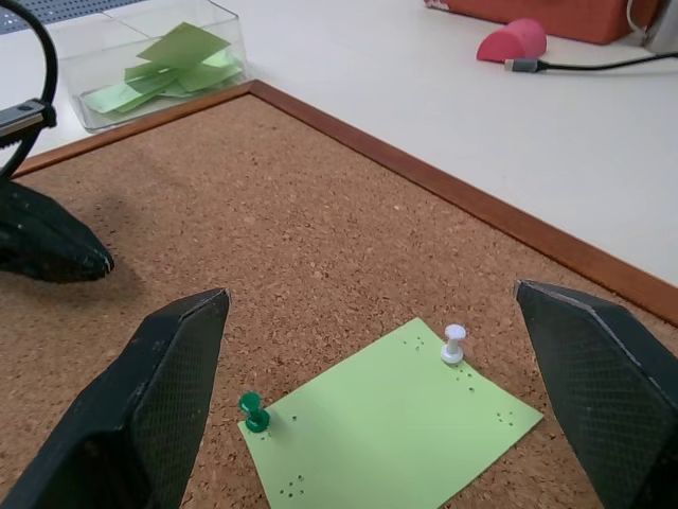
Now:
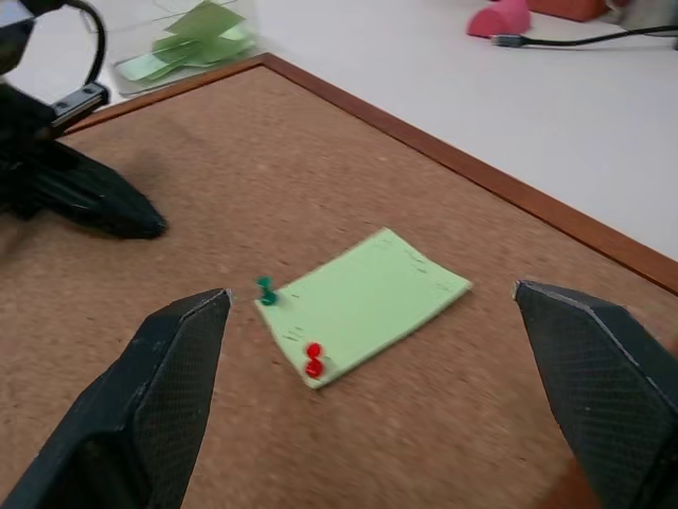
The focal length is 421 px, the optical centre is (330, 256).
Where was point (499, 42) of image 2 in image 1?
[514, 68]
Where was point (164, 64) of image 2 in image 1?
[138, 94]
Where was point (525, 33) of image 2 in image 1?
[543, 57]
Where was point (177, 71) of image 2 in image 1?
[152, 102]
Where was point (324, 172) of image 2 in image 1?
[327, 226]
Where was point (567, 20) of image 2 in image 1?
[587, 43]
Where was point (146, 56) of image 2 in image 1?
[118, 86]
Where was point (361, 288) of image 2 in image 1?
[386, 403]
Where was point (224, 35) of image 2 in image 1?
[206, 62]
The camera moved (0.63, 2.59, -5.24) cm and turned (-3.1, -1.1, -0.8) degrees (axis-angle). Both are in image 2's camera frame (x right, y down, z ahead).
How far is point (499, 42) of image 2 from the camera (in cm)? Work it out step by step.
In image 1: (514, 68)
Lens distortion: small
Without the rotation = (514, 68) rotated by (3.1, 1.1, 0.8) degrees = (532, 41)
Shift in x = 532 - 499 = 33 px
Pixels from centre = 532 - 330 = 202 px
Depth = (focal length * move right - pixels from centre * move ahead) / shift = (421 * 0.63 - 202 * (-5.24)) / 33 = (265.23 - (-1058.48)) / 33 = 1323.71 / 33 = 40.1 cm
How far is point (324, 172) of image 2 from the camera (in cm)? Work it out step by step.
In image 1: (327, 226)
Lens distortion: small
Without the rotation = (327, 226) rotated by (3.1, 1.1, 0.8) degrees = (336, 203)
Shift in y = 203 - 172 = 31 px
Pixels from centre = 203 - 256 = -53 px
Depth = (focal length * move down - pixels from centre * move ahead) / shift = (421 * 2.59 - (-53) * (-5.24)) / 31 = (1090.39 - 277.72) / 31 = 812.67 / 31 = 26.2 cm
